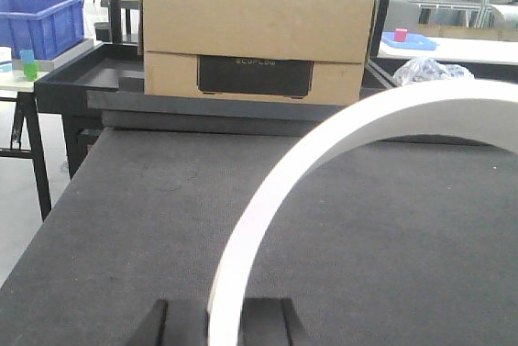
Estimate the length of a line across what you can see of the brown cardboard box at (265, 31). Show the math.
Real span: about 46.0 cm
Edges: (144, 31), (369, 31)
Span in pixels = 369 - 144 = 225 px
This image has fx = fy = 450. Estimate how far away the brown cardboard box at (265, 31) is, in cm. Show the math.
Distance = focal length * real span / span in pixels = 450 * 46.0 / 225 = 92.0 cm
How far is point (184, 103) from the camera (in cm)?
97.8
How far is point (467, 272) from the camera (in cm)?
61.3
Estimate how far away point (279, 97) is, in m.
0.995
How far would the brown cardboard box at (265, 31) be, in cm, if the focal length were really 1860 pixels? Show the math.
Distance = focal length * real span / span in pixels = 1860 * 46.0 / 225 = 380.3 cm
